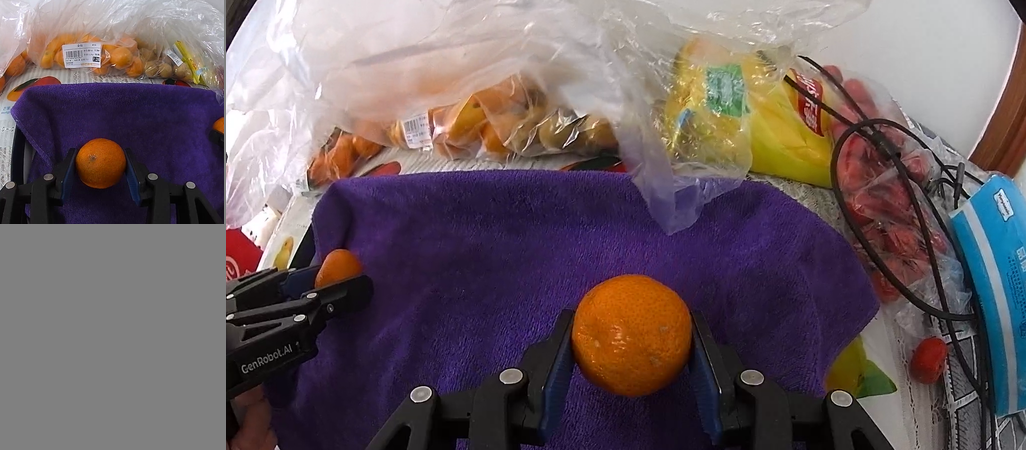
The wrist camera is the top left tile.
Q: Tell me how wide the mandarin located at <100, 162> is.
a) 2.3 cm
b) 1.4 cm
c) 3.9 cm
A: c)
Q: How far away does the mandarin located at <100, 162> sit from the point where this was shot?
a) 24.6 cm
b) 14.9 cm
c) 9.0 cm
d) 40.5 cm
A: c)
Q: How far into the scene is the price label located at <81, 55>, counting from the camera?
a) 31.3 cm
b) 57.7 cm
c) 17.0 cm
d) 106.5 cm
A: c)
